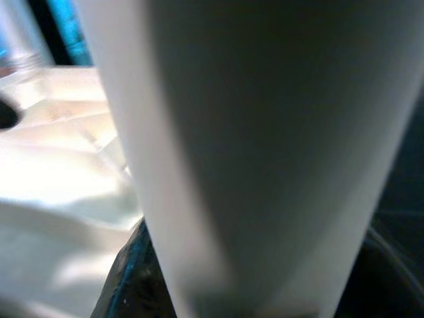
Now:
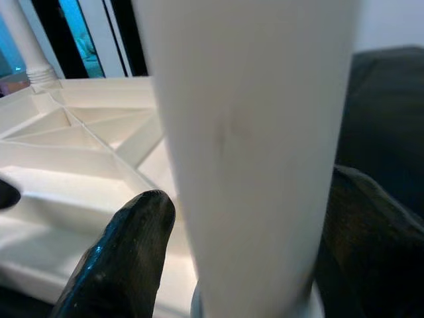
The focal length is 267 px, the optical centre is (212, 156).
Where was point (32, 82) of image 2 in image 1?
[15, 70]
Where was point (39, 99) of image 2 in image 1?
[22, 88]
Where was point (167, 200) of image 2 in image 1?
on the gripper
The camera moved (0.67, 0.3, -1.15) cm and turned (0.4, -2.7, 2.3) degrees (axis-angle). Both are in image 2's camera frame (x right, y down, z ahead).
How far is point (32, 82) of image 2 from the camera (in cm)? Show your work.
Match in image 1: (15, 70)
Lens distortion: small
Corrected for the turn = (15, 70) rotated by (-0.4, 2.7, -2.3) degrees = (31, 82)
Disparity in x = 31 − 32 = -1 px, too small to triangulate
Depth ≈ 44.6 cm
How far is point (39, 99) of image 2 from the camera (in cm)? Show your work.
Match in image 1: (22, 88)
Lens distortion: small
Corrected for the turn = (22, 88) rotated by (-0.4, 2.7, -2.3) degrees = (38, 99)
Disparity in x = 38 − 39 = -1 px, too small to triangulate
Depth ≈ 40.7 cm
